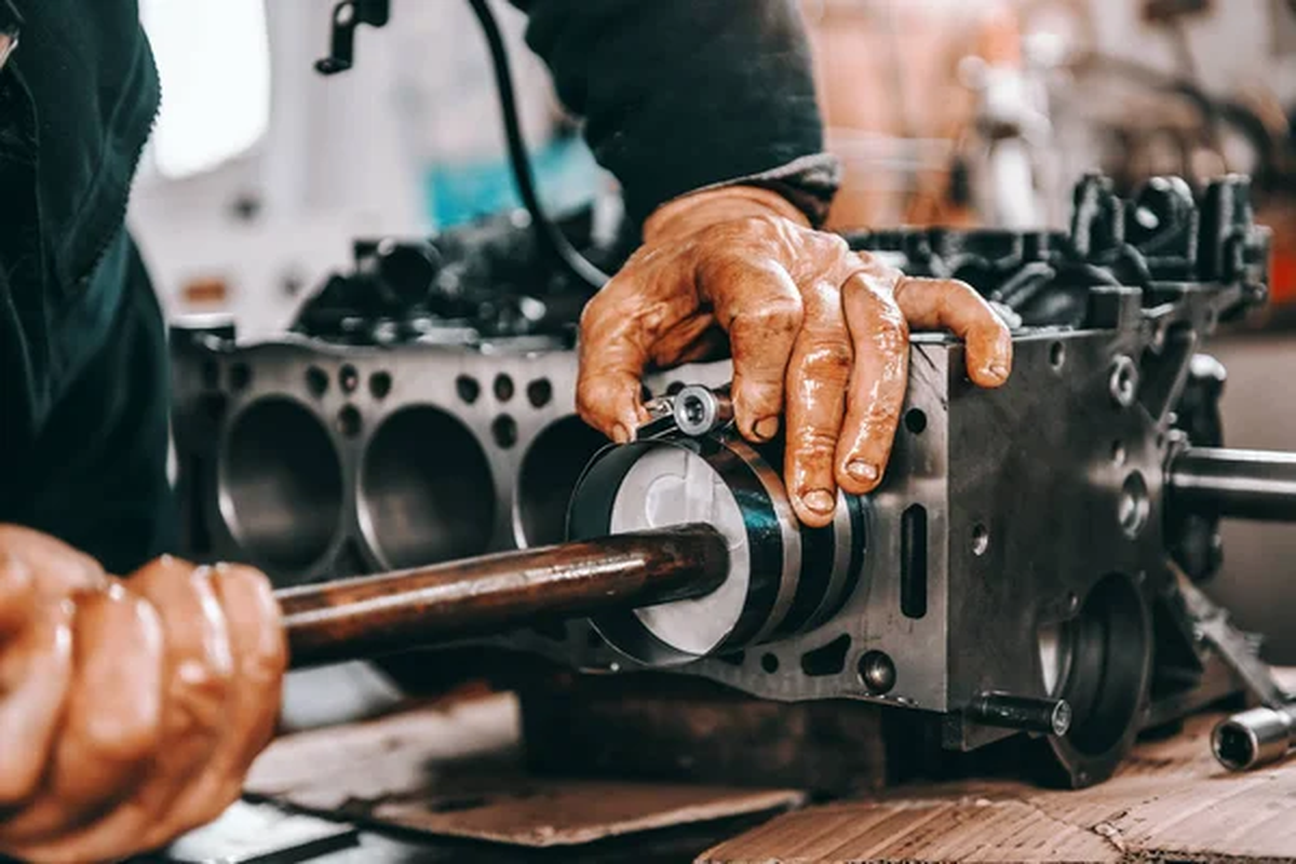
| the piston - width | 9.7 centimetres |
| the metal rod at pixel (500,595) physical width | 2.6 centimetres |
| depth at the piston | 86.6 centimetres |
